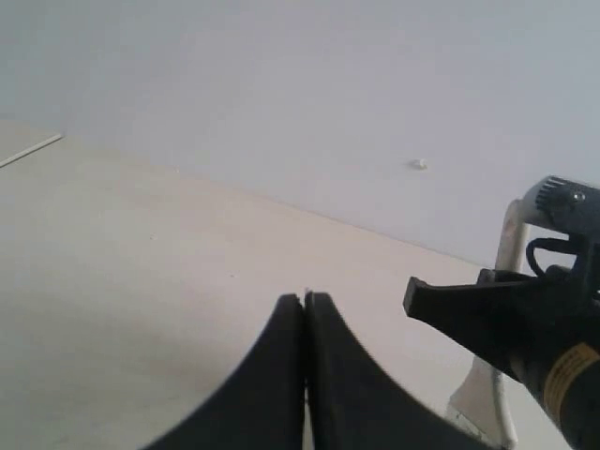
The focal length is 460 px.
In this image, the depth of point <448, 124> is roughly 0.642 meters.
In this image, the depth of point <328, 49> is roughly 0.611 meters.
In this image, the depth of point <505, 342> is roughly 0.226 meters.
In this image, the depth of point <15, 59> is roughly 0.660 meters.
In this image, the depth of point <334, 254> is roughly 0.622 meters.
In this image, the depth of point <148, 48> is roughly 0.632 meters.
